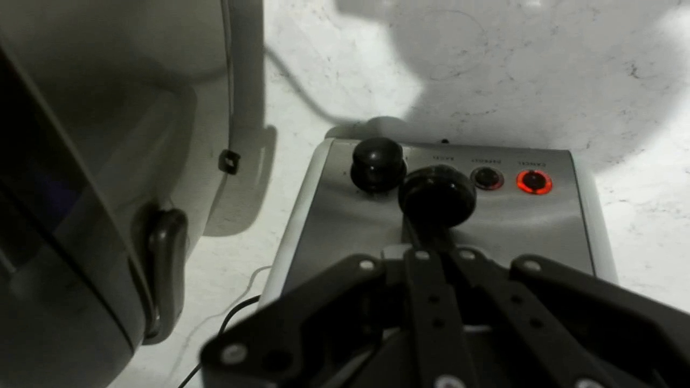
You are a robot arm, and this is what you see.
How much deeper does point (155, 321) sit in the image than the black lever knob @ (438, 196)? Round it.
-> 2 in
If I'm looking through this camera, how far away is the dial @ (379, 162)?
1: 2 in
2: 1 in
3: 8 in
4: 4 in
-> 3: 8 in
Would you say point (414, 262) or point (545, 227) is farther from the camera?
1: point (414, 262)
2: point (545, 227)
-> 2: point (545, 227)
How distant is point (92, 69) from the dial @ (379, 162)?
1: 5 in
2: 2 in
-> 1: 5 in
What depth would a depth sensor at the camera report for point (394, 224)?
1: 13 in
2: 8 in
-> 2: 8 in
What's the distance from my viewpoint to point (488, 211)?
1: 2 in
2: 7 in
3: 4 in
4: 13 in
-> 2: 7 in
